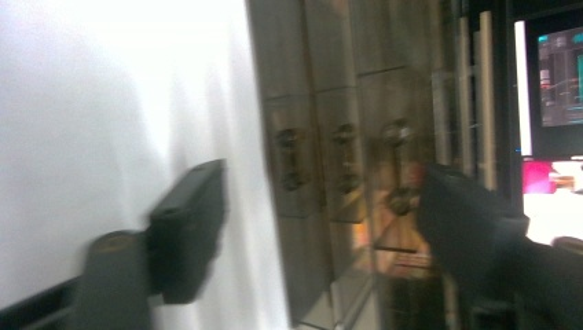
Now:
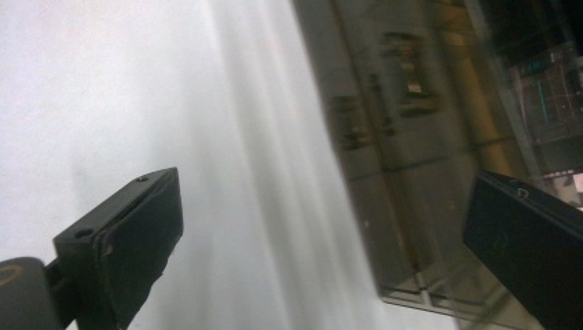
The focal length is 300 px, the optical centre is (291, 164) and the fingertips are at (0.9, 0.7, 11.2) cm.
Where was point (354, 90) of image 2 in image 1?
[306, 127]
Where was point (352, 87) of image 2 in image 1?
[305, 123]
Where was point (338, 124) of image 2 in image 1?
[283, 160]
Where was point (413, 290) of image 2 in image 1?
[327, 327]
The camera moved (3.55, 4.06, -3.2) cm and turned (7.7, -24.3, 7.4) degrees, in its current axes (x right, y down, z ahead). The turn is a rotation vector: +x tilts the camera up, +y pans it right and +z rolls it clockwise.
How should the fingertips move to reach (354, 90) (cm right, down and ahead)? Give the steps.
Match in image 1: (306, 127)
Lens distortion: small
With the camera's turn undone = (306, 127) rotated by (-7.7, 24.3, -7.4) degrees = (441, 155)
Parallax in x = 441 - 354 = 87 px
Pixels from centre = 441 - 291 = 150 px
Depth = (focal length * move right - pixels from centre * move ahead) / parallax = (300 * 3.55 - 150 * (-3.2)) / 87 = (1065 - (-480)) / 87 = 1545 / 87 = 17.8 cm
Right of the camera = (x - centre x) * depth / focal length = (354 - 291) * 17.8 / 300 = 3.7 cm
Down from the camera = (y - centre y) * depth / focal length = (90 - 164) * 17.8 / 300 = -4.4 cm
From the fingertips = (right, down, depth) - fingertips = (3.7, -4.4, 17.8) - (0.9, 0.7, 11.2) = (2.8, -5.1, 6.6) cm
Between the fingers? no
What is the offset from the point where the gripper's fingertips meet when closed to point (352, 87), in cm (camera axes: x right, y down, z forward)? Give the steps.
Match in image 1: (305, 123)
Lens distortion: small
With the camera's turn undone = (305, 123) rotated by (-7.7, 24.3, -7.4) degrees = (439, 151)
Parallax in x = 439 - 352 = 87 px
Pixels from centre = 439 - 291 = 148 px
Depth = (focal length * move right - pixels from centre * move ahead) / parallax = (300 * 3.55 - 148 * (-3.2)) / 87 = (1065 - (-473.6)) / 87 = 1538.6 / 87 = 17.7 cm
Right of the camera = (x - centre x) * depth / focal length = (352 - 291) * 17.7 / 300 = 3.6 cm
Down from the camera = (y - centre y) * depth / focal length = (87 - 164) * 17.7 / 300 = -4.5 cm
From the fingertips = (right, down, depth) - fingertips = (3.6, -4.5, 17.7) - (0.9, 0.7, 11.2) = (2.7, -5.2, 6.5) cm
Between the fingers? no
